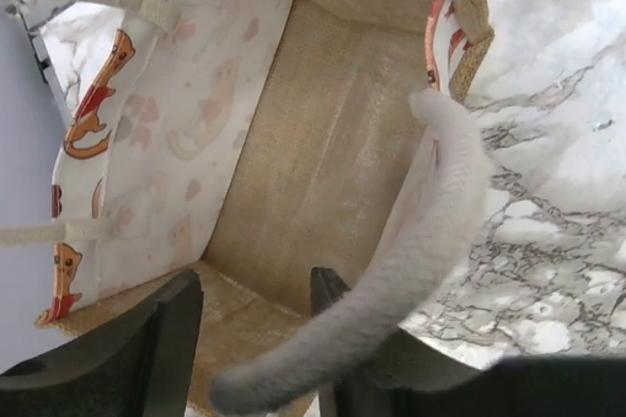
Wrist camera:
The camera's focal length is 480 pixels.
The bag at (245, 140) — depth?
[A] 35 cm [B] 20 cm
=> A
Operator check: the bag left or right of TCP?
[A] left [B] right
=> A
